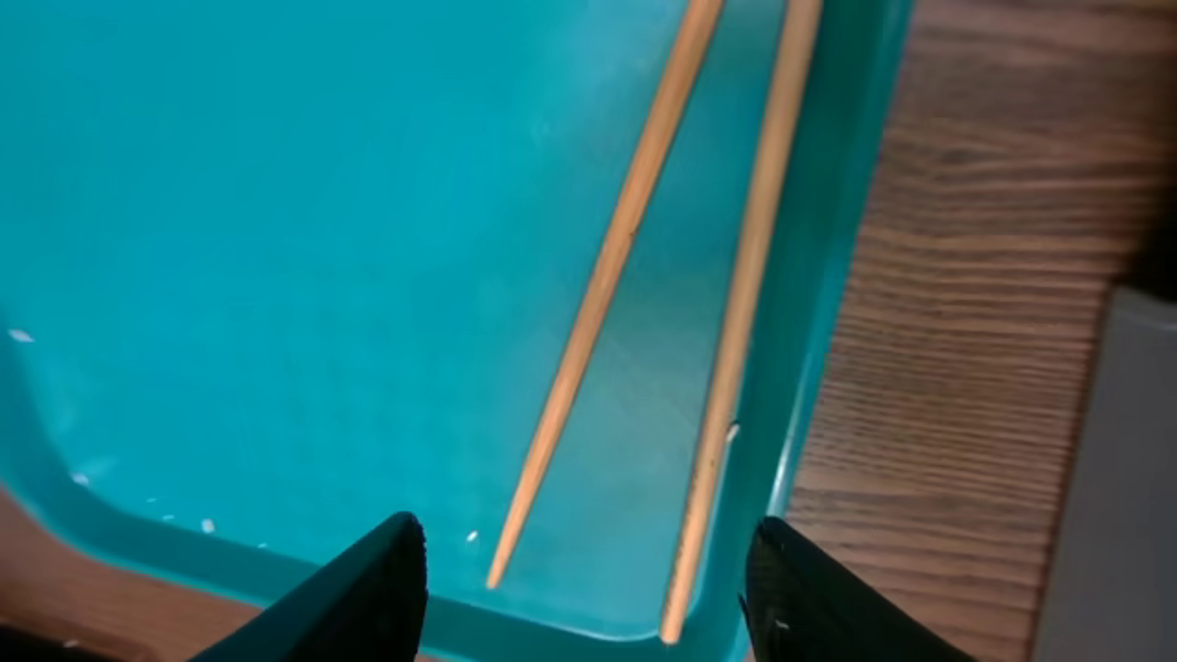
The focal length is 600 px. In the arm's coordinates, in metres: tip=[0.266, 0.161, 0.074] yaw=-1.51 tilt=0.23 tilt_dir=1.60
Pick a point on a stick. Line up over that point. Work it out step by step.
Stick: pixel (799, 63)
Spot straight below the gripper: (650, 344)
Offset right in the picture: about 0.029 m
Offset up in the picture: about 0.071 m
Picture right, in the arm's axes = (cos(yaw), sin(yaw)) = (cos(-1.51), sin(-1.51)) = (0.061, -0.998)
Picture up, in the arm's axes = (-sin(yaw), cos(yaw)) = (0.998, 0.061)
Move = offset right * picture right + offset up * picture up = 0.029 * (0.061, -0.998) + 0.071 * (0.998, 0.061) = (0.073, -0.025) m
New position = tip + move = (0.266, 0.161) + (0.073, -0.025) = (0.339, 0.136) m
Distance to move = sqrt(0.073^2 + (-0.025)^2) = 0.077 m
Lined up before moving (within 0.02 m)? 0.077 >= 0.02, so no
